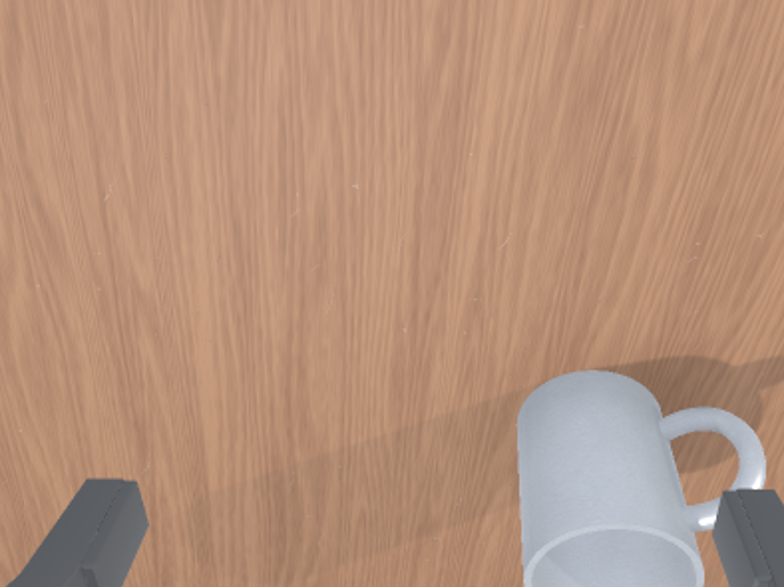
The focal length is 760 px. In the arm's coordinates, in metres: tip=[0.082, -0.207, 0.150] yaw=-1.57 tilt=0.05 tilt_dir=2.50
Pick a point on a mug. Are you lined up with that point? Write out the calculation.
Mug: pixel (613, 482)
Where the gripper would land: (460, 110)
Offset right in the image ~ 0.062 m
Offset up in the image ~ -0.126 m
Image right, in the arm's axes = (cos(yaw), sin(yaw)) = (cos(-1.57), sin(-1.57)) = (0.001, -1.000)
Image up, in the arm's axes = (-sin(yaw), cos(yaw)) = (1.000, 0.001)
Move = offset right * image right + offset up * image up = 0.062 * (0.001, -1.000) + (-0.126) * (1.000, 0.001) = (-0.126, -0.062) m
Target = tip + move = (0.082, -0.207) + (-0.126, -0.062) = (-0.044, -0.269) m
Distance to move = sqrt((-0.126)**2 + (-0.062)**2) = 0.140 m
Lined up (within 0.02 m)? 0.140 >= 0.02, so no
